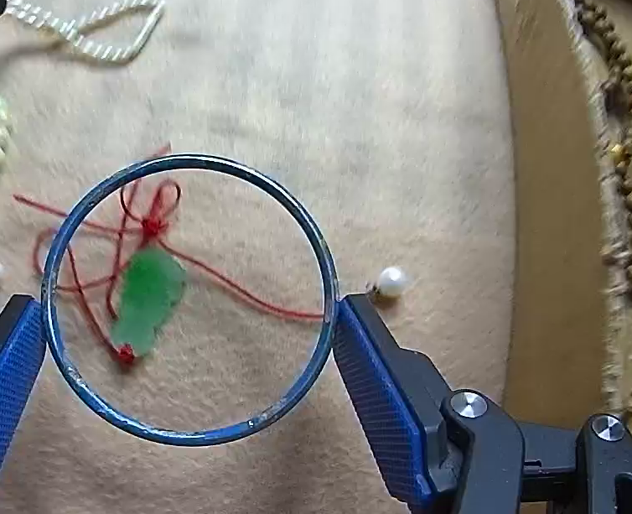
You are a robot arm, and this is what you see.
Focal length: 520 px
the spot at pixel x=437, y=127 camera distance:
17.2 centimetres
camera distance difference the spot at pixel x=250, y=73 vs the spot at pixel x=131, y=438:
3.7 centimetres
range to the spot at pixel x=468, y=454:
7.5 centimetres
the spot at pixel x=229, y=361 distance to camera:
13.9 centimetres
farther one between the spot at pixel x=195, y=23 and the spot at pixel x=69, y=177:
the spot at pixel x=195, y=23
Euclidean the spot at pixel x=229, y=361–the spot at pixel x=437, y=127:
10.3 centimetres
